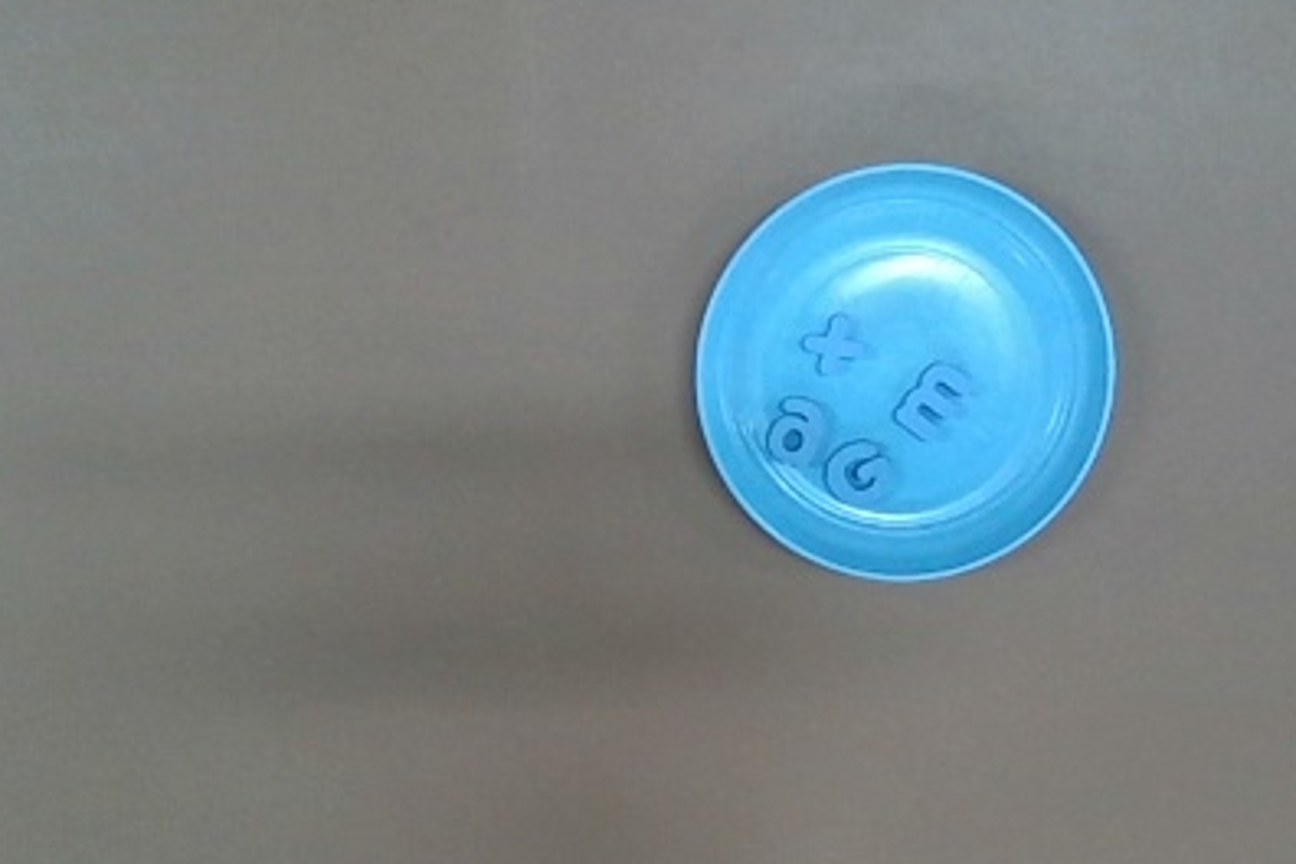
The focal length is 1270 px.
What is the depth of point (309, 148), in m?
0.599
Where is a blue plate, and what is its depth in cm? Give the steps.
Position in the image: (908, 348)
Edges: (698, 371), (1114, 371)
Size in the image = 1114 − 698 = 416 px
Actual size ≈ 19.6 cm
Distance = focal length × actual size / size in the image = 1270 × 19.6 / 416 = 59.8 cm
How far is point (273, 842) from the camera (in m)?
0.695
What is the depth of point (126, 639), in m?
0.666
